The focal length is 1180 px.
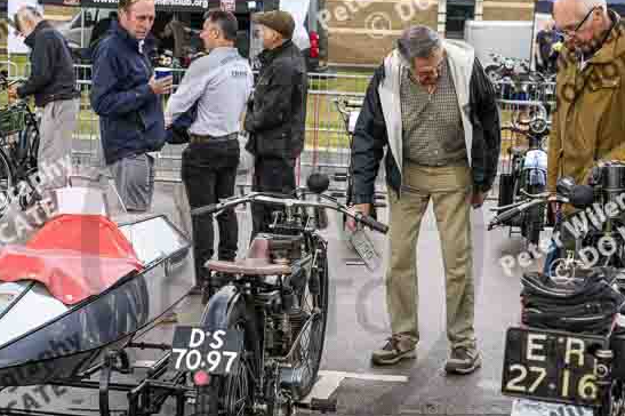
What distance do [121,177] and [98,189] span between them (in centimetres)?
238

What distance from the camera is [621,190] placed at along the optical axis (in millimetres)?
4766

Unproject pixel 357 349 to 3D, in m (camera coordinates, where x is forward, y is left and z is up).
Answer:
(7.20, -0.27, -0.86)

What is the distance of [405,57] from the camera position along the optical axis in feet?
20.1

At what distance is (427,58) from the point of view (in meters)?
6.08

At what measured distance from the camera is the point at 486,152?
6.42 metres

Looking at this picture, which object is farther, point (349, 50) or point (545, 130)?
point (349, 50)

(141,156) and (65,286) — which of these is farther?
(141,156)

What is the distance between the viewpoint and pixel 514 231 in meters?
11.6

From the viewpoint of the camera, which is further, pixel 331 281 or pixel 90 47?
pixel 90 47

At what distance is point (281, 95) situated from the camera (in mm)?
7887

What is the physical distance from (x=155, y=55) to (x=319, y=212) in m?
19.6

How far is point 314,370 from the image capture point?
594 centimetres

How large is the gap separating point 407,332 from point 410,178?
2.99 feet

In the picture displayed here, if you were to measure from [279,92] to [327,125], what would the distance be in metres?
6.70

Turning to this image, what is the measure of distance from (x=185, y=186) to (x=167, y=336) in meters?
1.37

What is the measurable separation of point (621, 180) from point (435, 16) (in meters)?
35.0

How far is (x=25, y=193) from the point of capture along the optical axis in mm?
6096

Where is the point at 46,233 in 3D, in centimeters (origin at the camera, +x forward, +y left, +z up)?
(496, 112, -11)

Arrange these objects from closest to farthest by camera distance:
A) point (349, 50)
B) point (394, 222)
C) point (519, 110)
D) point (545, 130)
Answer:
point (394, 222) → point (545, 130) → point (519, 110) → point (349, 50)

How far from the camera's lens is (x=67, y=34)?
1190 inches

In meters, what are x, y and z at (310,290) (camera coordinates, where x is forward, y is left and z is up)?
(5.88, 0.01, -0.41)

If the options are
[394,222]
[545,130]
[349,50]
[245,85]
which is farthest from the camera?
[349,50]
